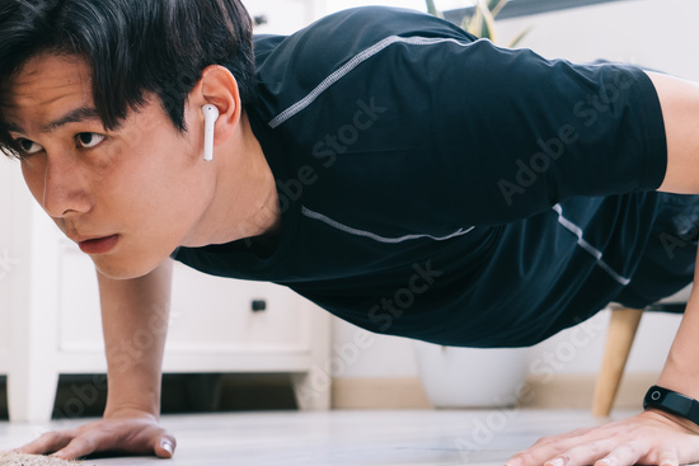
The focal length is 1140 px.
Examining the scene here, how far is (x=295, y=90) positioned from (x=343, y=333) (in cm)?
230

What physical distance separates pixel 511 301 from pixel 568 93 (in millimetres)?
376

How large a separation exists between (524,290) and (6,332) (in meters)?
1.55

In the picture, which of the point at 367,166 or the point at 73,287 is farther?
the point at 73,287

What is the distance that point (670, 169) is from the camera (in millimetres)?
997

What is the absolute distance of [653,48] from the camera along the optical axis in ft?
9.23

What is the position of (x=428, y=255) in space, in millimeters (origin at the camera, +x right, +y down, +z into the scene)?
(80, 23, 1151)

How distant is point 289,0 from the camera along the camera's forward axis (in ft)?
9.98

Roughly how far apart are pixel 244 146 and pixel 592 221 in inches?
18.6

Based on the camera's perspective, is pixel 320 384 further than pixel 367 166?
Yes

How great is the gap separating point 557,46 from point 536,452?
6.99 feet

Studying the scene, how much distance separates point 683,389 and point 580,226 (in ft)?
0.90

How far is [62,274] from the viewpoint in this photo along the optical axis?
251 centimetres

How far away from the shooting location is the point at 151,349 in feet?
4.57

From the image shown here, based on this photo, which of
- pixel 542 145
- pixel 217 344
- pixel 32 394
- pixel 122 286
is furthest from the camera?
pixel 217 344

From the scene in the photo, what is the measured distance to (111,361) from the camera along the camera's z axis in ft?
4.50

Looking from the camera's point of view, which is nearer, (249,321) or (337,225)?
(337,225)

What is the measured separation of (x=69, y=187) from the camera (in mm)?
933

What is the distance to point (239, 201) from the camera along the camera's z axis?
1059 mm

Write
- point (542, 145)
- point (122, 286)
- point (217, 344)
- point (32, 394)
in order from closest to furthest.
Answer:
point (542, 145), point (122, 286), point (32, 394), point (217, 344)

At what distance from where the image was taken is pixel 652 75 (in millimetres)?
1021

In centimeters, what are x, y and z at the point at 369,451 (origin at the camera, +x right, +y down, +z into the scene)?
(2, 26, 140)

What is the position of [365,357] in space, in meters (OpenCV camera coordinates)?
(0.05, 0.35, 3.24)
